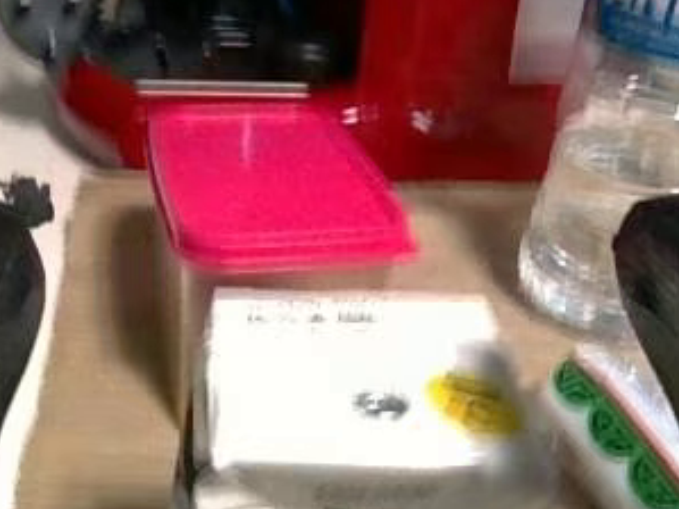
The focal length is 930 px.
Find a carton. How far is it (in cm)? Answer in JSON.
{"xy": [359, 503], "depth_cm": 12.1}
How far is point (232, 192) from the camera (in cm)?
26.0
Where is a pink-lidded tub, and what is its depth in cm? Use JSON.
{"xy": [271, 212], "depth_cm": 25.0}
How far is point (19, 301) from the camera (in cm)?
9.2
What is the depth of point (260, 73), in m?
0.422
